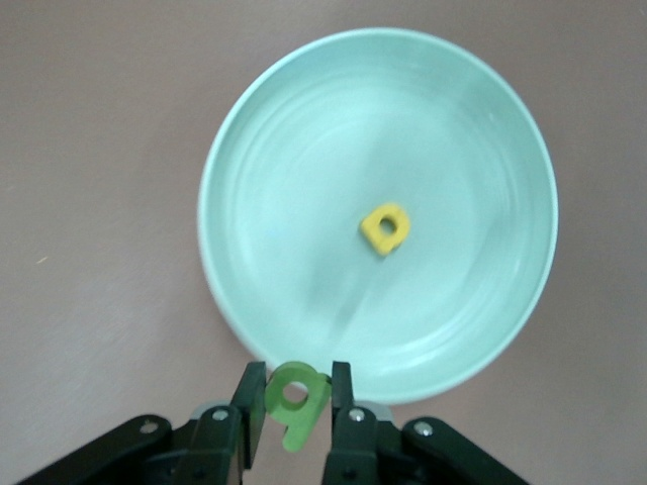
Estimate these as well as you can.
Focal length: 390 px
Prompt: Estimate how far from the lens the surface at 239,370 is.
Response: approx. 22.9 cm

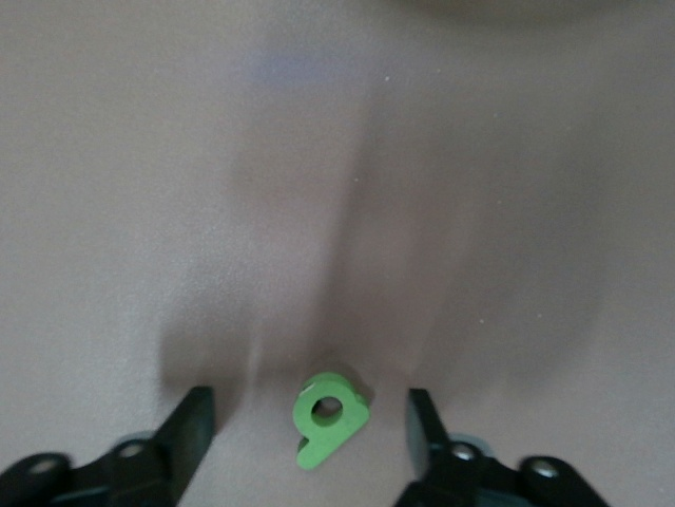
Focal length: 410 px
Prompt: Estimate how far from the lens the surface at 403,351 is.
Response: approx. 15.2 cm

